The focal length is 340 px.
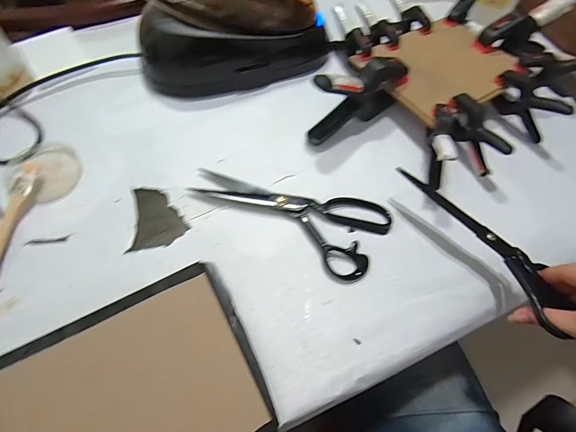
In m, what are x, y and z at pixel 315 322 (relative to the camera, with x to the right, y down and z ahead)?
(0.030, 0.115, 0.361)

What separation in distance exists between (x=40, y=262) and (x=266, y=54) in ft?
1.352

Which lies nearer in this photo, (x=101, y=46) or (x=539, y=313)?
(x=539, y=313)

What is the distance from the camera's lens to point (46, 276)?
37.8cm

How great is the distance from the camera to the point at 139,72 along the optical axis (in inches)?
21.16

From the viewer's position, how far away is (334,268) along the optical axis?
388 millimetres

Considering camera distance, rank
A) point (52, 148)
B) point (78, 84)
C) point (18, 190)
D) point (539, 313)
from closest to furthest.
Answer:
point (539, 313), point (18, 190), point (52, 148), point (78, 84)

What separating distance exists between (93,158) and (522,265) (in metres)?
0.536

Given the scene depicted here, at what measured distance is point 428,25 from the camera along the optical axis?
542 millimetres

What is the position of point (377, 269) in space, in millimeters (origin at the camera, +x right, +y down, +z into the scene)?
(105, 63, 388)

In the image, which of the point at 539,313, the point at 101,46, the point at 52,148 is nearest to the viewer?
the point at 539,313

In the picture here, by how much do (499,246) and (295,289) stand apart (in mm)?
227

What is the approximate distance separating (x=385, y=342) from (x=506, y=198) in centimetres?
26.4

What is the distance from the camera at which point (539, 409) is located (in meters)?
0.461

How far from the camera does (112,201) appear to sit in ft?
1.422

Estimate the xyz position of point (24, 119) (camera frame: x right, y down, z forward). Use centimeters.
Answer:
(-37.0, -13.5, 48.6)

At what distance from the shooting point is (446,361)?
1.619 feet

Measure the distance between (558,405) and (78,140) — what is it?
75.1 cm

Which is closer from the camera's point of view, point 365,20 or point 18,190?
point 18,190

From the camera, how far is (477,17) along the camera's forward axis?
2.033ft

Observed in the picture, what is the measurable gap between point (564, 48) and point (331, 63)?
1.489 feet

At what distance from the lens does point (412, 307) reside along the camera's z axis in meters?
0.372

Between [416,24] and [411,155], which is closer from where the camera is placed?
[411,155]
